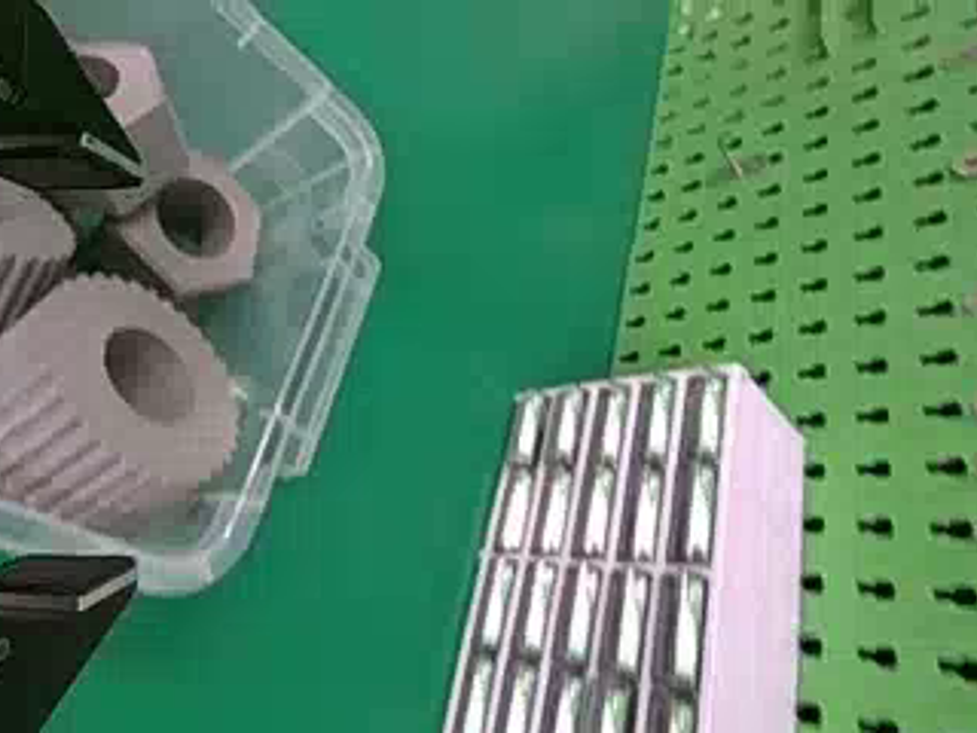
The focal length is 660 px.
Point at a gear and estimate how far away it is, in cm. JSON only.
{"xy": [99, 389], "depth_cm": 26.7}
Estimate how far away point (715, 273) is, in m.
0.769
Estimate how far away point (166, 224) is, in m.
0.433
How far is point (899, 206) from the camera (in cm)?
64.5
